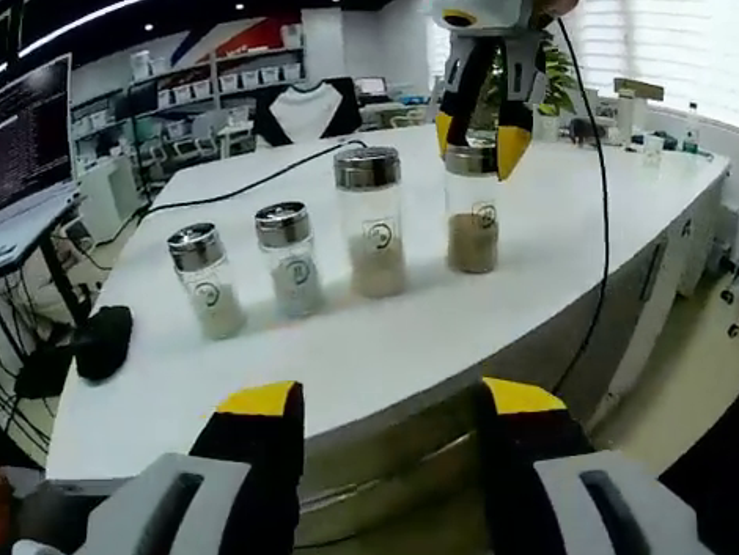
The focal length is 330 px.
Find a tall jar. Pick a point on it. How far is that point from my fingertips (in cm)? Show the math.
Where the fingertips would meet: at (386, 367), depth ≈ 12.4 cm
Tall jar: at (367, 172), depth ≈ 25.0 cm
Forward = object depth − fingertip depth = 25.0 − 12.4 = 12.6 cm
Right of the fingertips ≈ -1.7 cm
Down from the fingertips ≈ -10.2 cm
Total distance = √(forward² + right² + down²) = √(12.6² + (-1.7)² + (-10.2)²) = 16.3 cm
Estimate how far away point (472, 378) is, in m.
0.220
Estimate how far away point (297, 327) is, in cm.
26.2
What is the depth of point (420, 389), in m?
0.200
